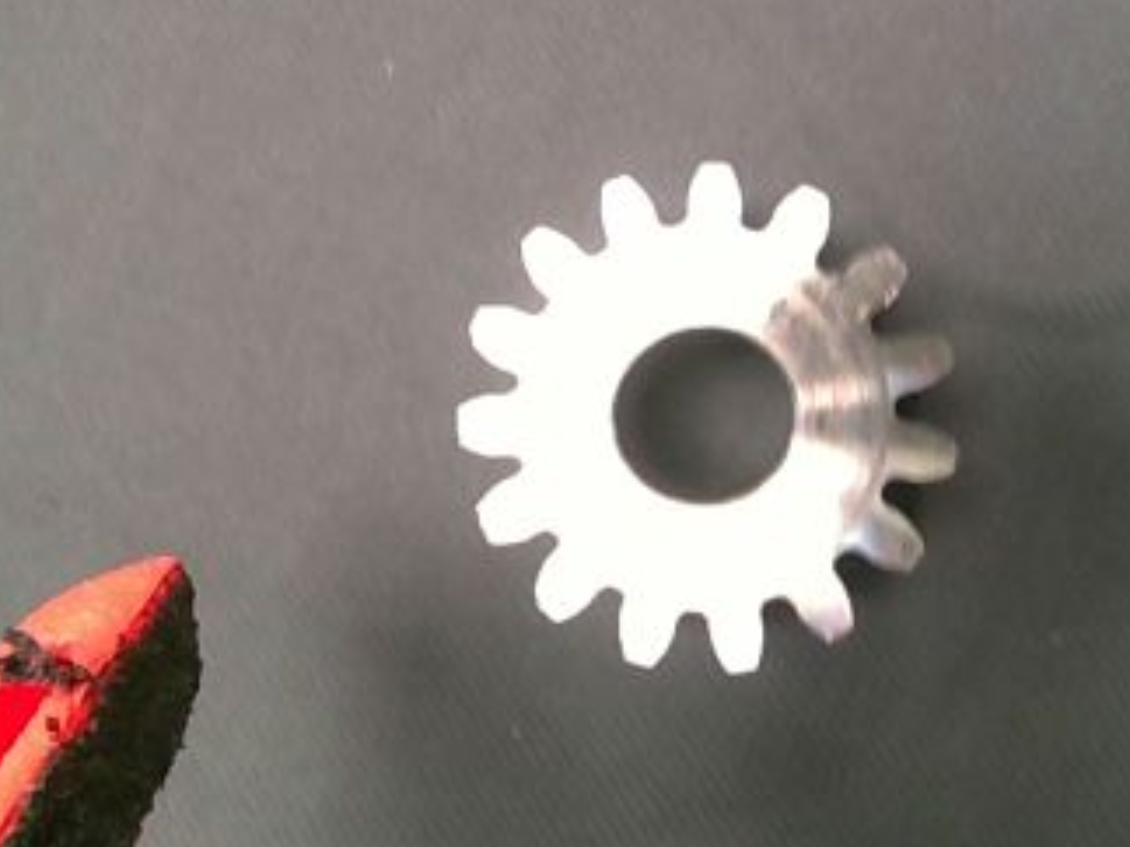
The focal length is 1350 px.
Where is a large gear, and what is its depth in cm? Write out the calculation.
Position in the image: (708, 271)
Edges: (706, 166), (706, 617)
Span in pixels = 617 - 166 = 451 px
True span ≈ 4.0 cm
Distance from the camera = focal length · true span / span in pixels = 1350 · 4.0 / 451 = 12.0 cm
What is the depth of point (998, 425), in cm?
13.6
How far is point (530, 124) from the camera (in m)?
0.143
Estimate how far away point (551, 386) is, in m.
0.122
